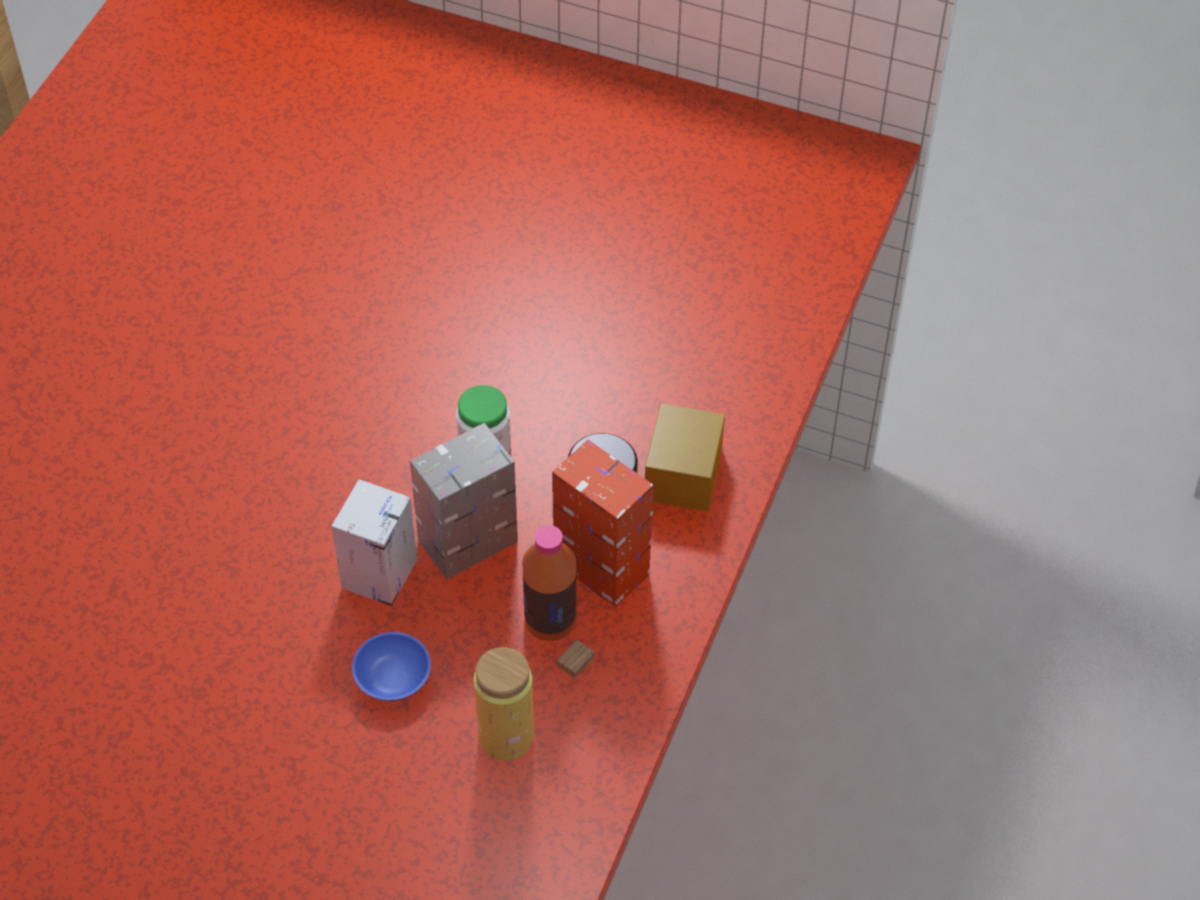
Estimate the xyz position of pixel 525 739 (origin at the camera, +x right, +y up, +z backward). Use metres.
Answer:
(-0.081, -0.316, -2.417)

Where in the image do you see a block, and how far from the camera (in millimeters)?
(575, 659), 2502 millimeters

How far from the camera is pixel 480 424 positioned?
8.419 feet

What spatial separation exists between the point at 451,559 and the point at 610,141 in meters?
0.729

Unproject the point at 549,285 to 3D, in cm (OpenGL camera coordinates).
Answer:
(-6.5, 21.2, -285.0)

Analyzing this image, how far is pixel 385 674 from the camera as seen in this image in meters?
2.501

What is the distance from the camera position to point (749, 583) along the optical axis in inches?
137.14

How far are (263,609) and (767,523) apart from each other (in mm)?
1194

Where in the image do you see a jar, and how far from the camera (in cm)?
(504, 704), 233.6 cm

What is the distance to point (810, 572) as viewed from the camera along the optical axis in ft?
11.471

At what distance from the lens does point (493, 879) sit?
2358mm

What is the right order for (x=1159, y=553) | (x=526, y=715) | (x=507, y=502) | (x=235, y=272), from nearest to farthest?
(x=526, y=715), (x=507, y=502), (x=235, y=272), (x=1159, y=553)

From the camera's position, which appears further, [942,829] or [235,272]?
[942,829]

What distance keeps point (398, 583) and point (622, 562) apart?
26.6 centimetres

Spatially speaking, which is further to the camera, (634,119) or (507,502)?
(634,119)

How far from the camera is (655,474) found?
8.537ft

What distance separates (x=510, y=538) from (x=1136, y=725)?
1216 mm

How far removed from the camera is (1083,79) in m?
4.154

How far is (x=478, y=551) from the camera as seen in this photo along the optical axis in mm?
2577
